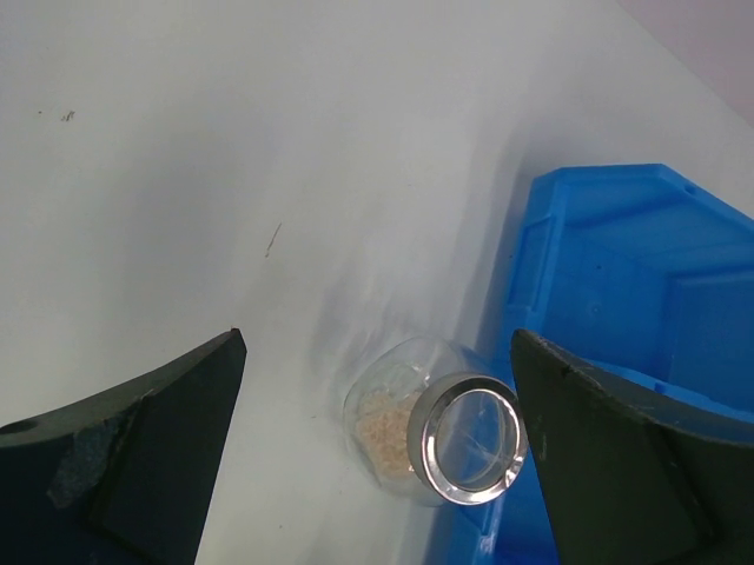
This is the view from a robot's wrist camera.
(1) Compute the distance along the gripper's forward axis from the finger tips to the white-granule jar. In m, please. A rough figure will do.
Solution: 0.01 m.
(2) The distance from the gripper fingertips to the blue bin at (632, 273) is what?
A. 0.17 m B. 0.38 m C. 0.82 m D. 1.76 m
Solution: B.
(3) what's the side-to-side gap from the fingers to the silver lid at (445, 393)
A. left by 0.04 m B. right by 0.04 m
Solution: B.
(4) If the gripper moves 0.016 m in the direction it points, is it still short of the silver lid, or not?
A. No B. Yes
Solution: B.
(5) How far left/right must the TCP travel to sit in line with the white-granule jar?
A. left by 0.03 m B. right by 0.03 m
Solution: B.
